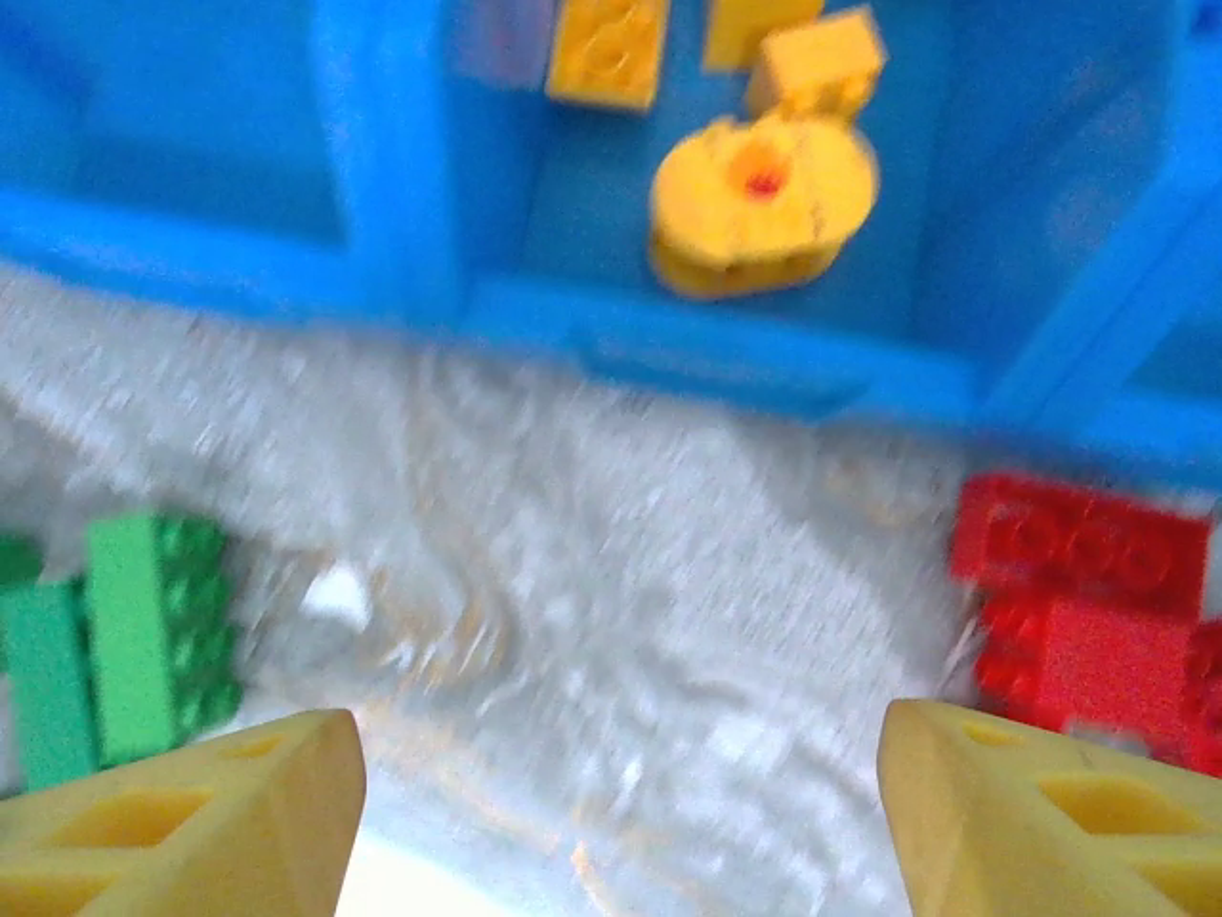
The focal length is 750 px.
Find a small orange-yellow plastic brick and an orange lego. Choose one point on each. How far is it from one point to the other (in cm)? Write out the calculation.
Small orange-yellow plastic brick: pixel (608, 42), depth: about 22.5 cm
Orange lego: pixel (816, 67), depth: about 21.4 cm
Gap in the image plane: about 6.2 cm
Depth gap = 22.5 - 21.4 = 1.1 cm
Distance = sqrt(gap in the image plane^2 + depth gap^2) = sqrt(6.2^2 + 1.1^2) = 6.3 cm
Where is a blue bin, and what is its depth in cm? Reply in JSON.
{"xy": [294, 161], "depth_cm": 24.5}
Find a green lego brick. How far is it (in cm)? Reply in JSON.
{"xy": [159, 591], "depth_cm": 20.0}
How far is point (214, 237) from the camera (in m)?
0.187
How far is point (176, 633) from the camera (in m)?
0.202
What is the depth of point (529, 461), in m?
0.236
